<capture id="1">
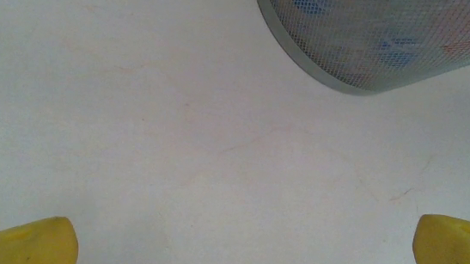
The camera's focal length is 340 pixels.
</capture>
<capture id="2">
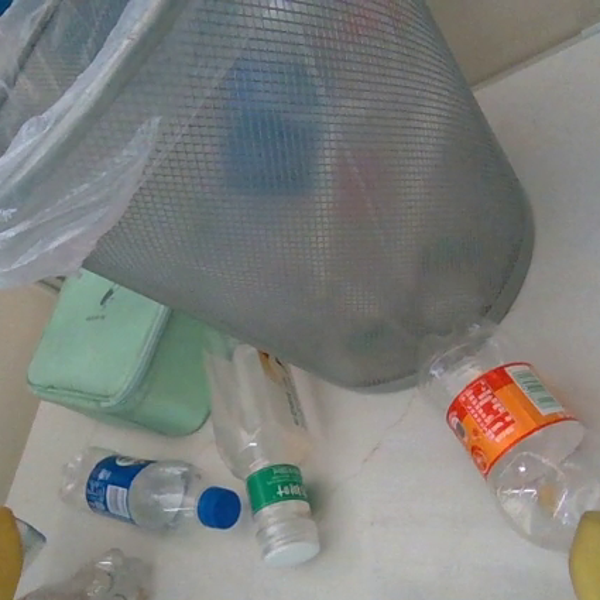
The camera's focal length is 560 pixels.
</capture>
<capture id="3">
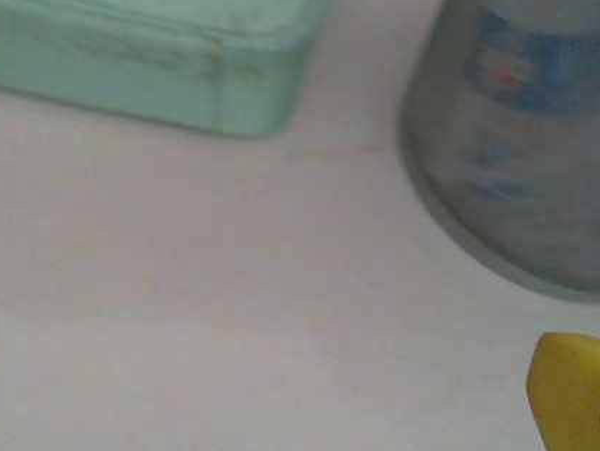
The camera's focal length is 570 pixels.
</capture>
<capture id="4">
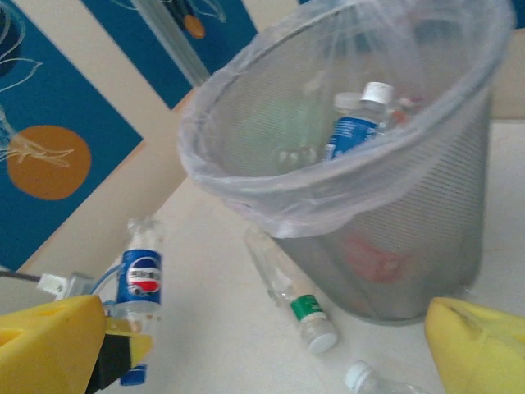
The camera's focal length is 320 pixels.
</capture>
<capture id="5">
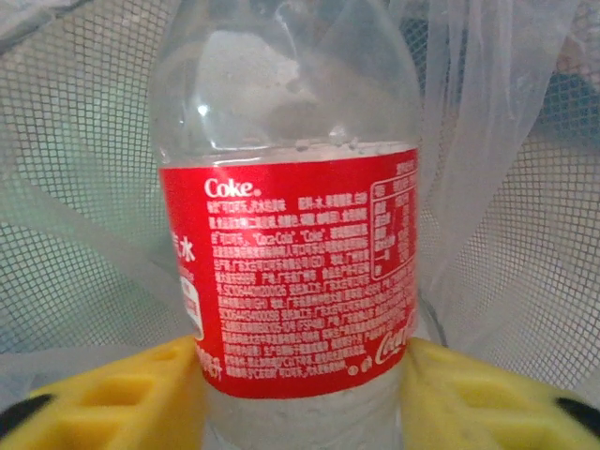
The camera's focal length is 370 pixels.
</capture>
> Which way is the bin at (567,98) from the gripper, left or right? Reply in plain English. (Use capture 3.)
right
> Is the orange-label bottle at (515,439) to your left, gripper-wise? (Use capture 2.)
nope
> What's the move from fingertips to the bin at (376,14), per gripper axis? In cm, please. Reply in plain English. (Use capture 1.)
Shift 9.0 cm right, 3.1 cm up and 16.3 cm forward.
